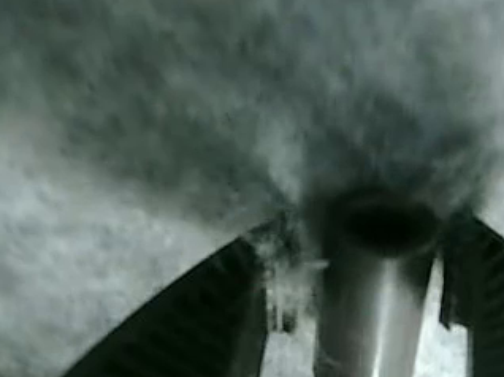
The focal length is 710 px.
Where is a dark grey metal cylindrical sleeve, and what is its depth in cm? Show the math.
Position in the image: (379, 239)
Opposite edges: (323, 292), (424, 310)
Size in pixels = sqrt((424 - 323)^2 + (310 - 292)^2) = 103 px
Actual size ≈ 1.6 cm
Depth = focal length * actual size / size in pixels = 710 * 1.6 / 103 = 11.0 cm
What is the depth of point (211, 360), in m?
0.093
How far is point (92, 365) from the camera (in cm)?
8.9
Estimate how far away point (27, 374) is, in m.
0.140
